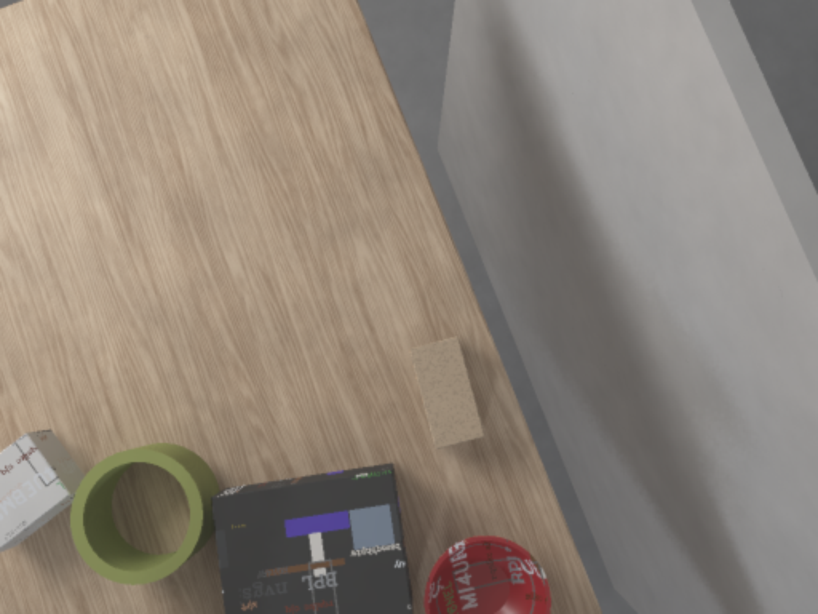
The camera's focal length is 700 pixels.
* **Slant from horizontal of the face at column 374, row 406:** 0 deg
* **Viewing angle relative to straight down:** 6 deg
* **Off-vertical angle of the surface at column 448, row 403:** 90 deg
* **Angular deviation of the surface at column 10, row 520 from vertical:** 90 deg
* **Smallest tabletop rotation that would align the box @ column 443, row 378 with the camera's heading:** 14 deg
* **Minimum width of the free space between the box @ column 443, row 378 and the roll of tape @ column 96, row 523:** 170 mm
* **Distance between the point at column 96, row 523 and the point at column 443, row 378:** 277 mm
